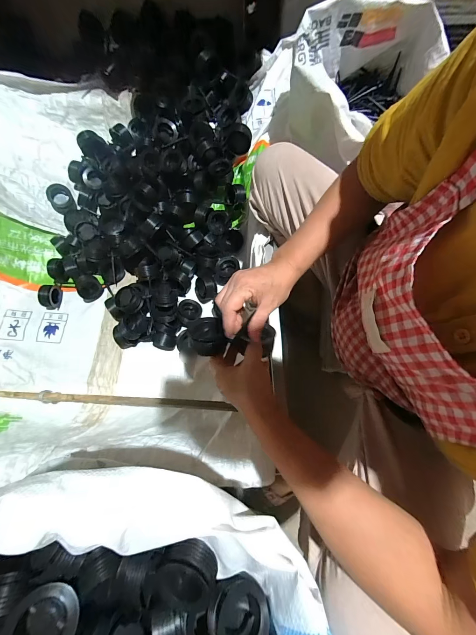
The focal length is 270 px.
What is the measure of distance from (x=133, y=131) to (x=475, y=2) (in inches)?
31.02

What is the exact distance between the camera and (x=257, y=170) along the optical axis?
1.552 ft

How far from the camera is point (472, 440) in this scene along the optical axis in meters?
0.217

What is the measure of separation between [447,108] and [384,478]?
372mm

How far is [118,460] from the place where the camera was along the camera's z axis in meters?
0.430

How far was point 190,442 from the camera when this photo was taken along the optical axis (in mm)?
457

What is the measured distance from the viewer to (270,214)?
0.504m

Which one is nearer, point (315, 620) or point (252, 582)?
point (315, 620)

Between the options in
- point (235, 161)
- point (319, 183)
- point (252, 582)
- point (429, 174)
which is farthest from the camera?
point (235, 161)

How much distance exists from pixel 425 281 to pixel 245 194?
1.693 feet

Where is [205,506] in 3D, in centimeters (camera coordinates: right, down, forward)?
(-3.1, 17.8, 25.4)

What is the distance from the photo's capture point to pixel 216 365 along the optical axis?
0.359 m

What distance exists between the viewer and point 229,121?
0.701 m

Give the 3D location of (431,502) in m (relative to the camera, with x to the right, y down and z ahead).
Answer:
(0.220, 0.210, 0.305)

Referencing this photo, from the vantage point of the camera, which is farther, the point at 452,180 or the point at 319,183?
the point at 319,183

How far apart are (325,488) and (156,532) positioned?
0.526ft

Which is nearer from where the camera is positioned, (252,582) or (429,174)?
(429,174)

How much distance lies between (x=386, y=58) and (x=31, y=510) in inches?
35.84

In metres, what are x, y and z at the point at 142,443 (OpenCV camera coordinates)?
(-0.165, 0.217, 0.463)

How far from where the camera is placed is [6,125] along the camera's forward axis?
701 millimetres

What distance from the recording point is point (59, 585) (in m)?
0.265

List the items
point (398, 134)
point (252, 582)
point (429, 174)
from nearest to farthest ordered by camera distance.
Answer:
point (429, 174) < point (398, 134) < point (252, 582)

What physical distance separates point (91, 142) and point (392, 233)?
0.773m
